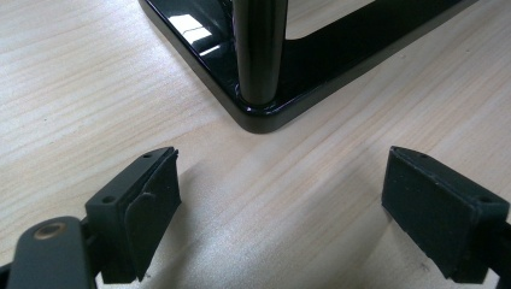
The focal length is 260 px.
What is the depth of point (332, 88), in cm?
12.2
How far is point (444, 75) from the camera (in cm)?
13.4
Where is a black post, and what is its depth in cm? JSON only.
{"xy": [259, 15], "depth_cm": 7.3}
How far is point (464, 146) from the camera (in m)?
0.114
